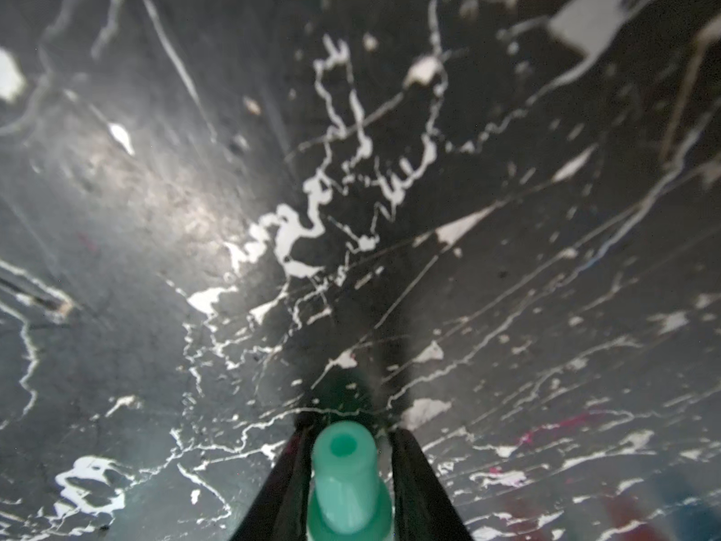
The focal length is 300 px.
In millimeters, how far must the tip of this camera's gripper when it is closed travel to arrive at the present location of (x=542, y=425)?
59

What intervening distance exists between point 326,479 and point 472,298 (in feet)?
0.189

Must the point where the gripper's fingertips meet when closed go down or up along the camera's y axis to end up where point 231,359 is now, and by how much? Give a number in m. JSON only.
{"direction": "up", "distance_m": 0.031}

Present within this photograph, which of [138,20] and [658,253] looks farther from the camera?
[658,253]

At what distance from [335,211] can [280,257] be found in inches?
0.59

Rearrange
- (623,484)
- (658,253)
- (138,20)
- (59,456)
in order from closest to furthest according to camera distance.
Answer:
1. (138,20)
2. (658,253)
3. (59,456)
4. (623,484)

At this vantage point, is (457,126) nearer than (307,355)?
Yes

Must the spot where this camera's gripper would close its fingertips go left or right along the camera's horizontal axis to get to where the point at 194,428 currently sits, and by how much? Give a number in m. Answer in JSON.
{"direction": "left", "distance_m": 0.049}

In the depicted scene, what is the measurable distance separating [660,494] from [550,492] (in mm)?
46

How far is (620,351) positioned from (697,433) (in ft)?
0.183

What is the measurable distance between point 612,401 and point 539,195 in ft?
0.237

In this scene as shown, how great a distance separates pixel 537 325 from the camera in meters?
0.074

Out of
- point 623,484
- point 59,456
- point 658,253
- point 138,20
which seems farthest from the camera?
point 623,484

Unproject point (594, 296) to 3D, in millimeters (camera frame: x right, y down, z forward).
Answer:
(54, 6, 70)

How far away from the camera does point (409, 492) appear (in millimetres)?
76

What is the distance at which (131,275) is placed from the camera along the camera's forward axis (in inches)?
2.47

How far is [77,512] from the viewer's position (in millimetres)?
116

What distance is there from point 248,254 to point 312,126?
0.027 meters

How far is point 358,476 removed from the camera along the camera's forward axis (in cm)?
7.9

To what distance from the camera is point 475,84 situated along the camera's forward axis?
1.89 inches

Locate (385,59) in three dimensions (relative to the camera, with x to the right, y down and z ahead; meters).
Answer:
(0.004, -0.030, 0.046)

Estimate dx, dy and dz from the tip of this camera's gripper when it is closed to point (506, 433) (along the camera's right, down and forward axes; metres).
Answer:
(0.048, -0.003, 0.002)

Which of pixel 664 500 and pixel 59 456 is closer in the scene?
pixel 59 456

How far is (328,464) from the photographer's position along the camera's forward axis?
0.261 feet

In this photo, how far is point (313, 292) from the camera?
6.7cm

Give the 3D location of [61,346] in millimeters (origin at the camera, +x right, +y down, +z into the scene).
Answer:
(-73, 17, 72)

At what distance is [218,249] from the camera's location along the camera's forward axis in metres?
0.061
